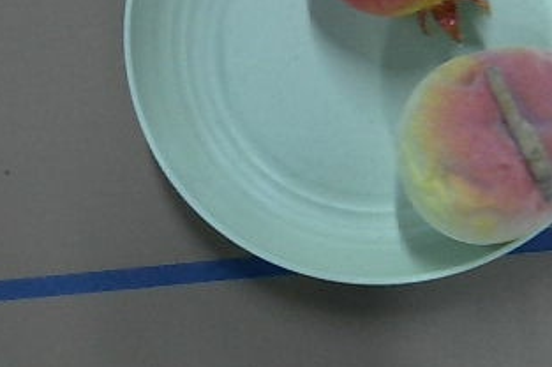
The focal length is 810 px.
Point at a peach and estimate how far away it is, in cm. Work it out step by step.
Location: (505, 134)
Endpoints: (486, 52), (521, 238)
Size in pixels = sqrt((521 - 486)^2 + (238 - 52)^2) = 189 px
Real size ≈ 7.3 cm
Distance = focal length * real size / size in pixels = 810 * 7.3 / 189 = 31.3 cm
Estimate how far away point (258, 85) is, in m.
0.39
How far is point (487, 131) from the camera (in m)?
0.30
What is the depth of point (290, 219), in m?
0.37
